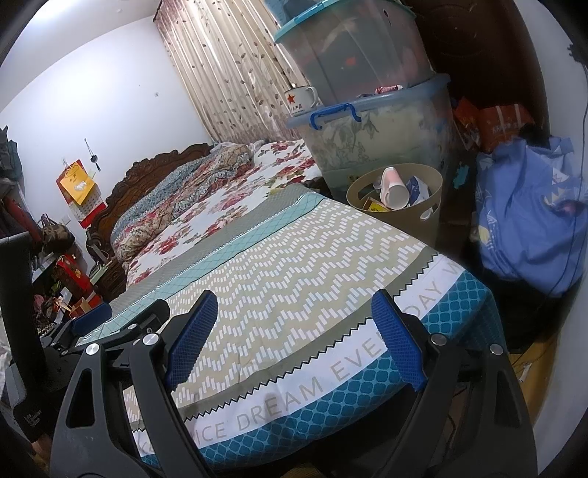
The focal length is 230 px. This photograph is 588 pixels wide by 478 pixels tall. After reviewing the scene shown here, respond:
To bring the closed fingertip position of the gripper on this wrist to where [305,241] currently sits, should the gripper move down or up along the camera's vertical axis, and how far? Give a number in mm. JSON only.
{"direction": "up", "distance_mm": 29}

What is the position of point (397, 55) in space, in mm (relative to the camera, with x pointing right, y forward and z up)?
(254, 379, 444)

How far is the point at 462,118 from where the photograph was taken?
749mm

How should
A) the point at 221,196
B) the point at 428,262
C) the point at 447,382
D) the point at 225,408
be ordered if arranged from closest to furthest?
the point at 447,382
the point at 225,408
the point at 428,262
the point at 221,196

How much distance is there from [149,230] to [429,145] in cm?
157.9

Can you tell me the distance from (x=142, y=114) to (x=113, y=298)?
1.92 meters

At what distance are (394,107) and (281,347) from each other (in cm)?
51.7

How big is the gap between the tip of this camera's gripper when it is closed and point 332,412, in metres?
0.12

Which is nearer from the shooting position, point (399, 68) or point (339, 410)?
point (339, 410)

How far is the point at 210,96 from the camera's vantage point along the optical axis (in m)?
1.86

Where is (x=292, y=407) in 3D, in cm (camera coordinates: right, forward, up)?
(-0.1, 16.3, -15.5)

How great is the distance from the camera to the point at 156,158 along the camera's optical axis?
2011 millimetres

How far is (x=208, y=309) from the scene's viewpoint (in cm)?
10.2

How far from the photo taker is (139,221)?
1.55 meters

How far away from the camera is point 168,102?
1.97m

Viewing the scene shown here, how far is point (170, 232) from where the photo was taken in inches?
48.57

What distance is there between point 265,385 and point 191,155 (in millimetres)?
2572

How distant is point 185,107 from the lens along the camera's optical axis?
2.11 m

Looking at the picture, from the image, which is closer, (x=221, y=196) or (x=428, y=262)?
(x=428, y=262)

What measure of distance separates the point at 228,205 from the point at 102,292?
5.309 feet

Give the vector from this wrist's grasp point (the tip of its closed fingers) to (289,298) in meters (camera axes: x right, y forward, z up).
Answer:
(-0.006, 0.160, -0.044)

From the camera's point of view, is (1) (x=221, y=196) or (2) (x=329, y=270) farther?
(1) (x=221, y=196)

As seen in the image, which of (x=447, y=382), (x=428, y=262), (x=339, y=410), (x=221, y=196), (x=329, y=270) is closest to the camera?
(x=447, y=382)

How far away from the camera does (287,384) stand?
0.19 m

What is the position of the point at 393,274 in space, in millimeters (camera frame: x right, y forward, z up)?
(118, 248, -45)

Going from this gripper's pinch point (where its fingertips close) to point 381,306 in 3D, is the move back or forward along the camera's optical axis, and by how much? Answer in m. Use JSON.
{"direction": "back", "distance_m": 0.029}

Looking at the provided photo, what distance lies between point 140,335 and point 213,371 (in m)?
0.16
